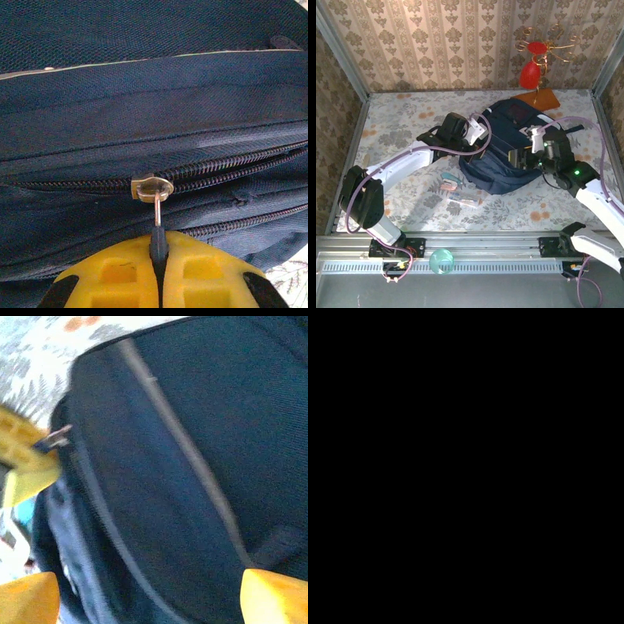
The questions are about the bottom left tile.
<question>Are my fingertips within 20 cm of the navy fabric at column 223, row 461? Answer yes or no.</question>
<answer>Yes</answer>
